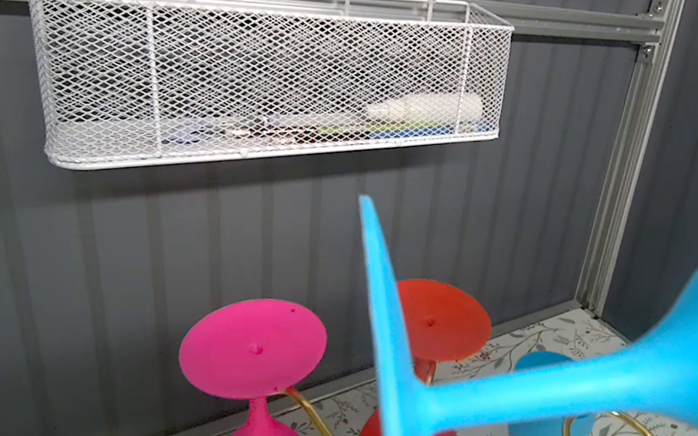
Looking at this photo, is the spot at pixel (x=16, y=109) or the spot at pixel (x=538, y=256) farther from where the picture was taken? Answer in a sentence.
Answer: The spot at pixel (x=538, y=256) is deeper.
Report the depth value at the spot at pixel (x=374, y=87). Answer in a sentence.
Answer: That's 470 mm.
From the camera's viewpoint, is the spot at pixel (x=468, y=31) closer in than the spot at pixel (x=524, y=101)? (yes/no)
Answer: Yes
What depth does the camera see the spot at pixel (x=419, y=239) at? Answer in a sentence.
Answer: Its depth is about 706 mm.
